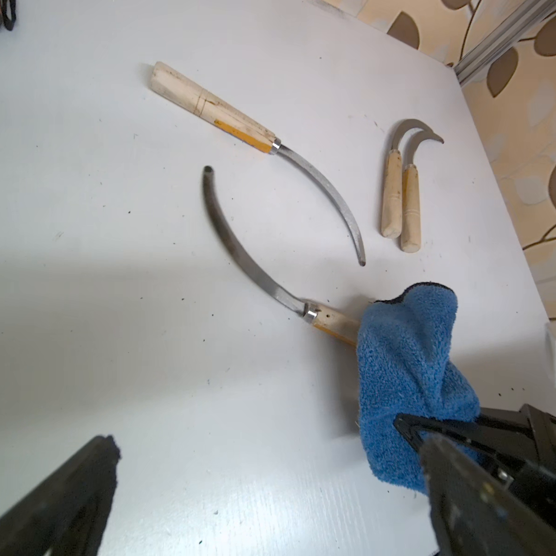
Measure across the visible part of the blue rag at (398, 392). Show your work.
True size ~ 8.1 cm
Opposite edges: (359, 402), (465, 378)
Apparent size = sqrt((465 - 359)**2 + (402 - 378)**2) = 109 px
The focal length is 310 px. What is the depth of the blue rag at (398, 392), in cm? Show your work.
Depth = focal length * true size / apparent size = 310 * 8.1 / 109 = 23.0 cm
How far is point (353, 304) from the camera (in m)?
0.34
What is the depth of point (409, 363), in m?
0.24
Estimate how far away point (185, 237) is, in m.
0.27
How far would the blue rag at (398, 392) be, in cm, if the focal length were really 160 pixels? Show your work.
Depth = focal length * true size / apparent size = 160 * 8.1 / 109 = 11.9 cm
